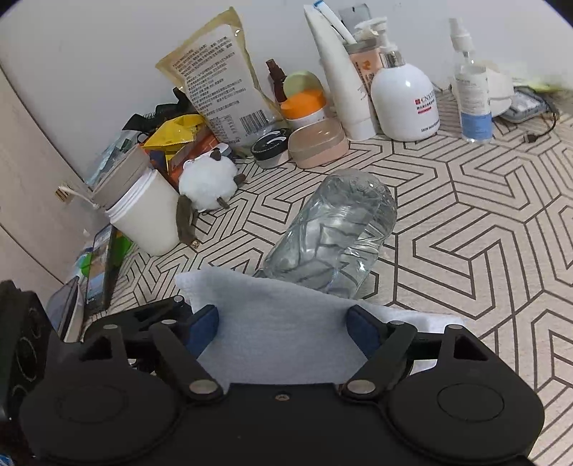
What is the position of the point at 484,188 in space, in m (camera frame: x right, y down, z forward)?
(0.170, -0.052, 0.173)

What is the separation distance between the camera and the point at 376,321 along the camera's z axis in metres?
0.100

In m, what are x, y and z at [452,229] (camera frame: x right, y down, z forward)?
(0.127, -0.015, 0.168)

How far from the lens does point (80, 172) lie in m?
0.779

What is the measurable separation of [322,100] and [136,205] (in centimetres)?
27.2

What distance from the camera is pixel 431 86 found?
208 millimetres

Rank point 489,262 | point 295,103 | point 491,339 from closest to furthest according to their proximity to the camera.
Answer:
point 491,339 → point 489,262 → point 295,103

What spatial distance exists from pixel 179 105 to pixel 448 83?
0.498 metres

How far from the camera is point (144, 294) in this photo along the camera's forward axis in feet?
0.990

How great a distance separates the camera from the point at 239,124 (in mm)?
352

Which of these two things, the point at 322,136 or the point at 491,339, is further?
the point at 322,136

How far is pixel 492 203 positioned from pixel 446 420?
19.4 cm

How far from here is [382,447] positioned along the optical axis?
38mm

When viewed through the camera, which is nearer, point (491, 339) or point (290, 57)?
point (491, 339)

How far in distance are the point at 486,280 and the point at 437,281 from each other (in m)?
0.035

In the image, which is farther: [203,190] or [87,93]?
[87,93]

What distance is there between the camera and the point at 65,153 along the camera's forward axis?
713mm

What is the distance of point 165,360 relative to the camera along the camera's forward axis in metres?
0.065

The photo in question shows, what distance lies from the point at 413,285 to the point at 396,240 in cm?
4.2

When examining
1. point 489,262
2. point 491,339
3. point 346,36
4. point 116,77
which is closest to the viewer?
point 491,339

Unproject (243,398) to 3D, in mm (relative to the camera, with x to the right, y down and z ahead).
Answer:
(-9, 34, 53)

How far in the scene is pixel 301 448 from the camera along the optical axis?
40mm

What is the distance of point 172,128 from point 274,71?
190 millimetres
